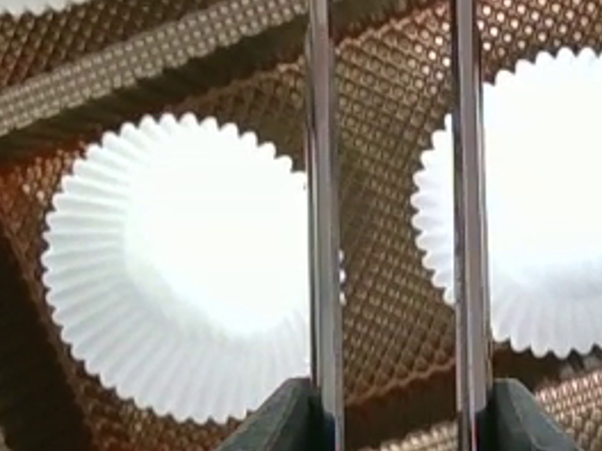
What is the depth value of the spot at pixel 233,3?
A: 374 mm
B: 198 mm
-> B
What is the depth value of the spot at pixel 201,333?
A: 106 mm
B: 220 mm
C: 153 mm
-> B
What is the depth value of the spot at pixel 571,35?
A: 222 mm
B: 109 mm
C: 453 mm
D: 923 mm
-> A
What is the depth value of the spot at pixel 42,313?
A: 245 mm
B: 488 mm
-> A
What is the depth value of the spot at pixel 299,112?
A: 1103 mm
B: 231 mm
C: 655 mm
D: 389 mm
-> B
